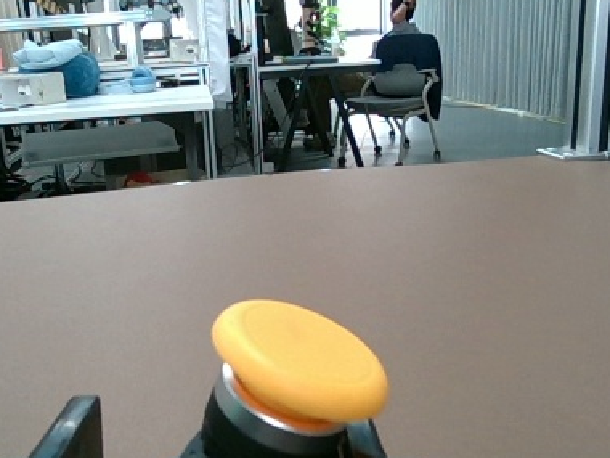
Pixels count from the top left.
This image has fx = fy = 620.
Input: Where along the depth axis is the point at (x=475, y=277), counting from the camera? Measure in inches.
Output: That's 14.5 in.
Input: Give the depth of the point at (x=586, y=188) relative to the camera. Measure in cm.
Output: I'd say 53.5 cm.
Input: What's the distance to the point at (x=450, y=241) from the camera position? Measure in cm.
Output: About 42.7 cm.
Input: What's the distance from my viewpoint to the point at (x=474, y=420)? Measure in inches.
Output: The point at (x=474, y=420) sits about 9.5 in away.
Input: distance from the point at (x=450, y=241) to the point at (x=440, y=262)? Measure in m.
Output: Estimated: 0.042 m.
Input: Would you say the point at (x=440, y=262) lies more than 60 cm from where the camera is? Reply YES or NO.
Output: NO
